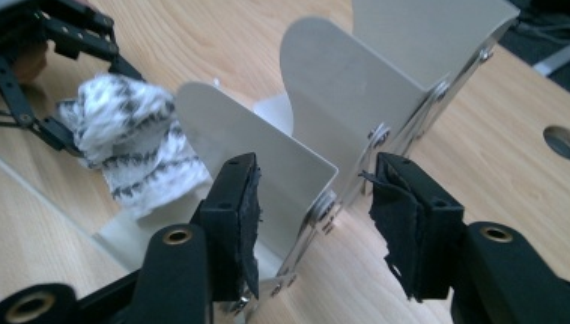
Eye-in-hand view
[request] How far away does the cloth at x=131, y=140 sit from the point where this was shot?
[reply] 25.2 centimeters
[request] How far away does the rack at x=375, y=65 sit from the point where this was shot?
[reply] 18.1 centimeters
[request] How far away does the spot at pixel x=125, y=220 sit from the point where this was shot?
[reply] 26.4 centimeters
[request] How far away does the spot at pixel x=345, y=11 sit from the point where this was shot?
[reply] 45.0 centimeters
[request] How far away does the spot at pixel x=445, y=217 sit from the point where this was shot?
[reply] 7.1 centimeters
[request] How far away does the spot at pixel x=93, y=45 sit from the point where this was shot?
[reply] 26.8 centimeters
